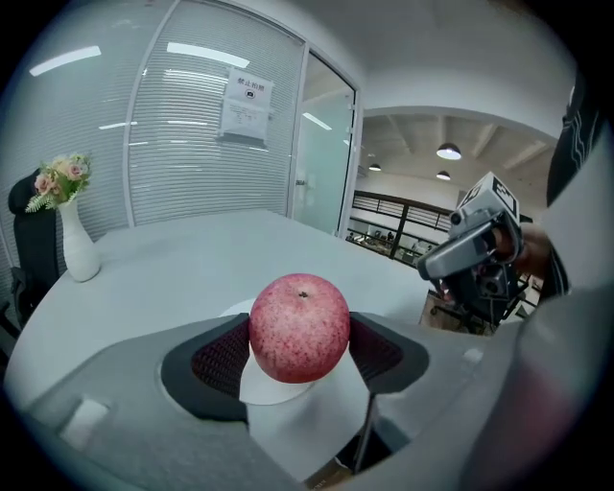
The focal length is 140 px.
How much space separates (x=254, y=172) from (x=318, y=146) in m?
0.905

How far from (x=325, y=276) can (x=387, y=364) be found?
0.913 feet

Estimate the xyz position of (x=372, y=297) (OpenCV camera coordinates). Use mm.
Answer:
(134, 111, 267)

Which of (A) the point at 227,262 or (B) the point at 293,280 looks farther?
(A) the point at 227,262

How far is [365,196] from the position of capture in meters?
1.929

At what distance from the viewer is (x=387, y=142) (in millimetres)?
3668

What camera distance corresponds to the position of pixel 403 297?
26.6cm

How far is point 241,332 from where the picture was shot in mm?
69

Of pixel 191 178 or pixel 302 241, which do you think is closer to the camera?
pixel 302 241

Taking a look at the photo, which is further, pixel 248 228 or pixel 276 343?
pixel 248 228

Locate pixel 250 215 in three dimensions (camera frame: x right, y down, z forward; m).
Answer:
(-0.326, -0.162, 0.813)

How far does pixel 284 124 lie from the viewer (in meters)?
0.935

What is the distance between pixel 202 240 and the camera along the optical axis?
443 millimetres

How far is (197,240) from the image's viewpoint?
1.439 feet

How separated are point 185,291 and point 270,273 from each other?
179mm

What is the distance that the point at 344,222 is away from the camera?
1.970m

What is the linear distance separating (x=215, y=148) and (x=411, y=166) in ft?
16.865
